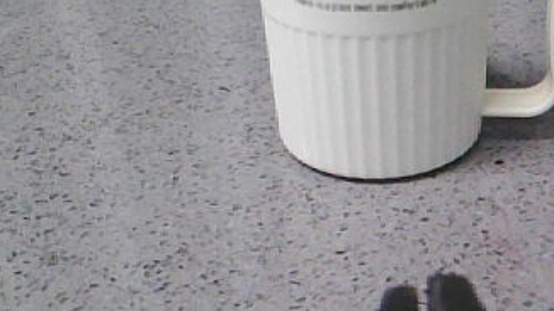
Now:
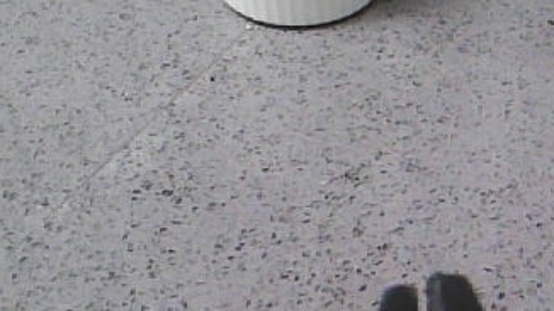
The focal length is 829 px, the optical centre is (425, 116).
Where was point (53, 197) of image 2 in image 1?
out of view
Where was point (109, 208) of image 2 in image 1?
out of view
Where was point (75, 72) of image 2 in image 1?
out of view
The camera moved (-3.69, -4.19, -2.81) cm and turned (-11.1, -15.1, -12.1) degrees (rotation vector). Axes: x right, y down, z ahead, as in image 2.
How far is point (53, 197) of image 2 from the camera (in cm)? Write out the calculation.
Match in image 1: out of view, so can't triangulate
Depth by eye ≈ 27.8 cm
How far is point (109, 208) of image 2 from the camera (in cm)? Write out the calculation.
Match in image 1: out of view, so can't triangulate
Depth by eye ≈ 27.5 cm
